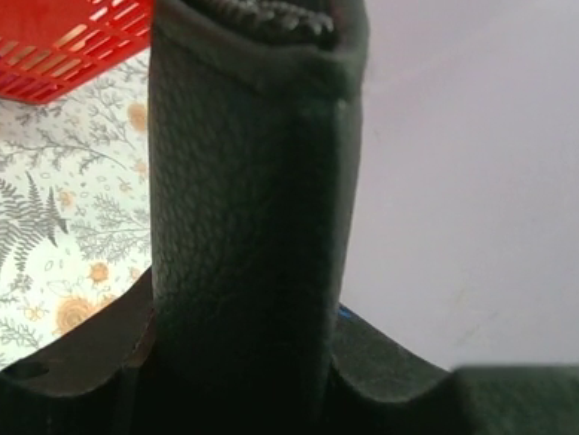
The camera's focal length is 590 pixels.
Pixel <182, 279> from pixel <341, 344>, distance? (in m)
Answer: Close to 0.026 meters.
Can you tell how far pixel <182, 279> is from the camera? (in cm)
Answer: Estimated at 7.7 centimeters.
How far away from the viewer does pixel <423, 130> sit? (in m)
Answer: Somewhere near 0.780 meters.
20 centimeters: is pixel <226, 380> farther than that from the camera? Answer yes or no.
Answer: no
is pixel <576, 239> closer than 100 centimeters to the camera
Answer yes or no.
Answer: yes
